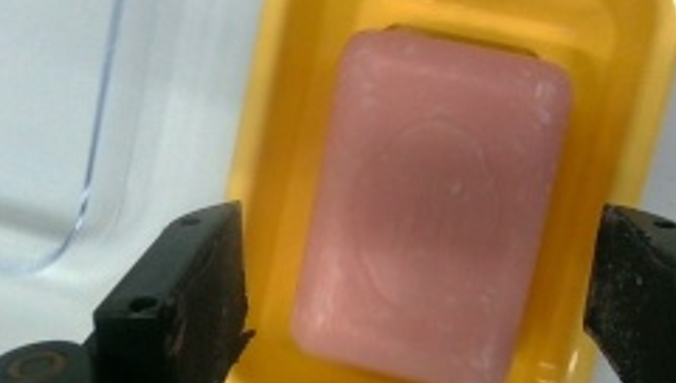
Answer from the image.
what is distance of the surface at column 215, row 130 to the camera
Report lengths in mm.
186 millimeters.

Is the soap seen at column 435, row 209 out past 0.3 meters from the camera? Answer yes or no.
No.

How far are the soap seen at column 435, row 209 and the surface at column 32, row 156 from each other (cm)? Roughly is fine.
13 centimeters.

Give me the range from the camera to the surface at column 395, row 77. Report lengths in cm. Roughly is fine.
14 centimeters.

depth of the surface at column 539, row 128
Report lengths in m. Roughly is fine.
0.13 meters.

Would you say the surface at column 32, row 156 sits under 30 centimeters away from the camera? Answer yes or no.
Yes.

